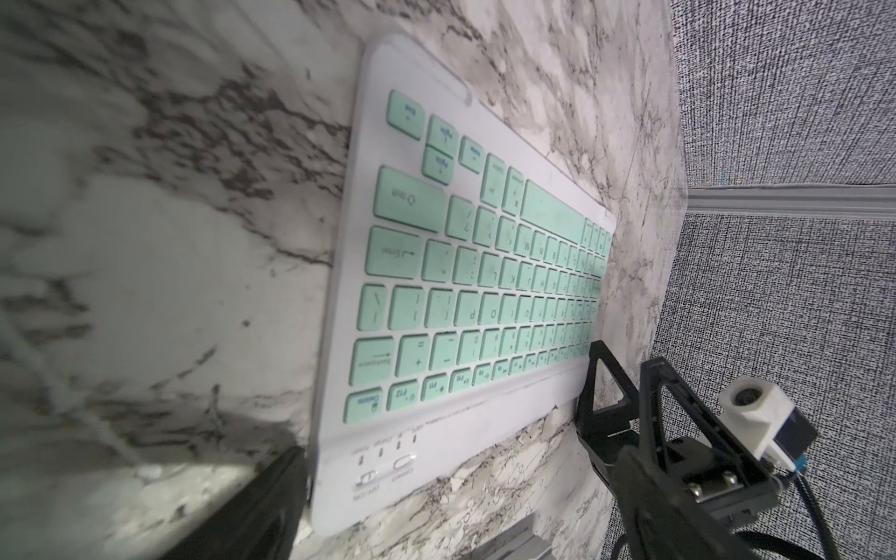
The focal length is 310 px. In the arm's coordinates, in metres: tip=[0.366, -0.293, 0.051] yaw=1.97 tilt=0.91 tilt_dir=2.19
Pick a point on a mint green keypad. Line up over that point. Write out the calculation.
Mint green keypad: at (458, 228)
Spot straight below the gripper: (384, 412)
Gap right in the picture ≈ 0.041 m
Gap up in the picture ≈ 0.060 m
Picture right, in the arm's axes = (cos(yaw), sin(yaw)) = (cos(1.97), sin(1.97)) = (-0.389, 0.921)
Picture up, in the arm's axes = (-sin(yaw), cos(yaw)) = (-0.921, -0.389)
Move = gap right × picture right + gap up × picture up = 0.041 × (-0.389, 0.921) + 0.060 × (-0.921, -0.389) = (-0.071, 0.014) m
Target = tip + move = (0.366, -0.293) + (-0.071, 0.014) = (0.295, -0.279) m
Distance to move = √((-0.071)² + 0.014²) = 0.072 m
Lined up before the move (within 0.02 m)? 0.072 ≥ 0.02, so no
